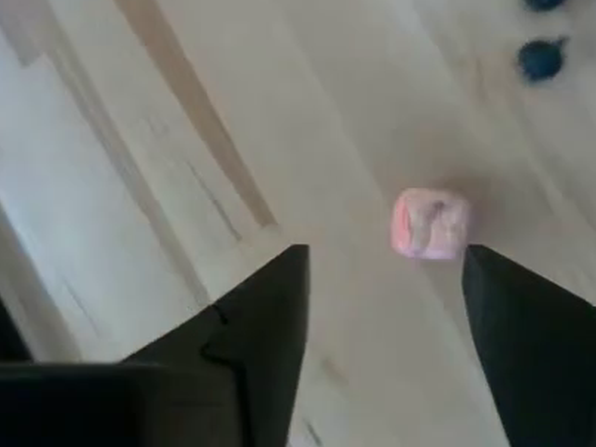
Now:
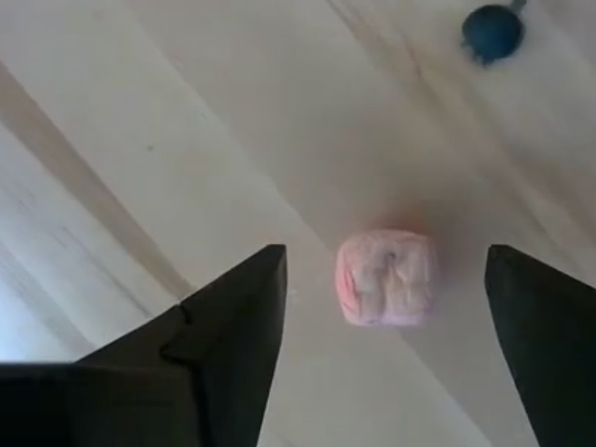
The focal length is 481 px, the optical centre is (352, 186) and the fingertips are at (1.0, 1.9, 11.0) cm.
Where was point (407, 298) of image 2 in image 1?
[446, 238]
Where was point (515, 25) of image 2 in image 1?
[558, 57]
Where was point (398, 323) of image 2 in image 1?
[435, 256]
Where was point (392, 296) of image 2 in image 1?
[435, 235]
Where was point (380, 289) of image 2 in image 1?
[428, 228]
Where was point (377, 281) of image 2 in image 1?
[426, 222]
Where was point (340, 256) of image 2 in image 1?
[401, 200]
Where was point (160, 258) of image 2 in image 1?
[256, 193]
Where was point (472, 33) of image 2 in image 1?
[525, 58]
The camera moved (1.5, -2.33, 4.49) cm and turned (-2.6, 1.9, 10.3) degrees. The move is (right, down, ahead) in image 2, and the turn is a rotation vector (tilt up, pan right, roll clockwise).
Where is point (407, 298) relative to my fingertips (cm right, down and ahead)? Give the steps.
In image 1: (446, 238)
Lens distortion: small
With the camera's turn undone = (446, 238) rotated by (2.6, -1.9, -10.3) degrees = (435, 200)
Shift in y = 200 - 298 = -98 px
Pixels from centre = 200 - 186 = 14 px
Depth = (focal length * move down - pixels from centre * move ahead) / shift = (481 * (-2.33) - 14 * 4.49) / (-98) = (-1120.73 - 62.86) / (-98) = -1183.59 / (-98) = 12.1 cm
Right of the camera = (x - centre x) * depth / focal length = (407 - 352) * 12.1 / 481 = 1.4 cm
Down from the camera = (y - centre y) * depth / focal length = (298 - 186) * 12.1 / 481 = 2.8 cm
From the fingertips = (right, down, depth) - fingertips = (1.4, 2.8, 12.1) - (1.0, 1.9, 11.0) = (0.4, 0.9, 1.1) cm
Would closing now pinch that exact spot? maybe
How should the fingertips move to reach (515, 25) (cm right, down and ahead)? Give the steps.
In image 1: (558, 57)
Lens distortion: small
With the camera's turn undone = (558, 57) rotated by (2.6, -1.9, -10.3) degrees = (514, 2)
Shift in y = 2 - 25 = -23 px
Pixels from centre = 2 - 186 = -184 px
Depth = (focal length * move down - pixels from centre * move ahead) / shift = (481 * (-2.33) - (-184) * 4.49) / (-23) = (-1120.73 - (-826.16)) / (-23) = -294.57 / (-23) = 12.8 cm
Right of the camera = (x - centre x) * depth / focal length = (515 - 352) * 12.8 / 481 = 4.3 cm
Down from the camera = (y - centre y) * depth / focal length = (25 - 186) * 12.8 / 481 = -4.3 cm
From the fingertips = (right, down, depth) - fingertips = (4.3, -4.3, 12.8) - (1.0, 1.9, 11.0) = (3.3, -6.2, 1.8) cm
Would closing now pinch that exact spot? no
